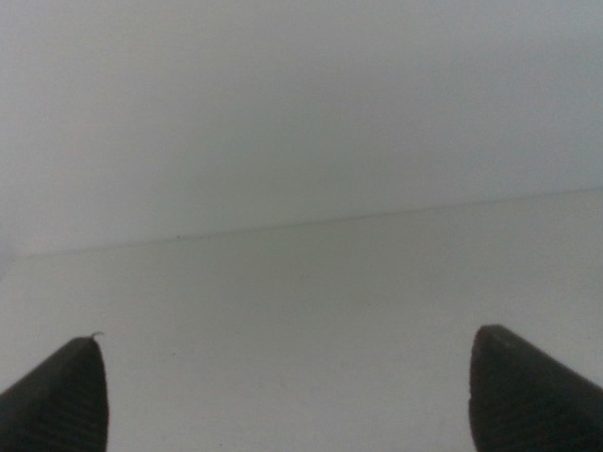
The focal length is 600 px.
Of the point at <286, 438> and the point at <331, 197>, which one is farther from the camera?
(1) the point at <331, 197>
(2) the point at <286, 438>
1

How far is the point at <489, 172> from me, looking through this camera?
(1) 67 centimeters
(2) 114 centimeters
1

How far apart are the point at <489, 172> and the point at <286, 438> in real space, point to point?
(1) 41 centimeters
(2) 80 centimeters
1

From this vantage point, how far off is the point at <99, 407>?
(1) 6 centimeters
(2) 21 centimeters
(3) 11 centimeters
3

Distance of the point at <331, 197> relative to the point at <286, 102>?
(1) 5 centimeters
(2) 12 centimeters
2

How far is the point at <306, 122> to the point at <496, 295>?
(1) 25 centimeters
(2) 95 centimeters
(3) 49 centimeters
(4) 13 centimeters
1

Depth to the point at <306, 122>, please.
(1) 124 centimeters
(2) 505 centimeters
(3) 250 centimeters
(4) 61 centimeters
4

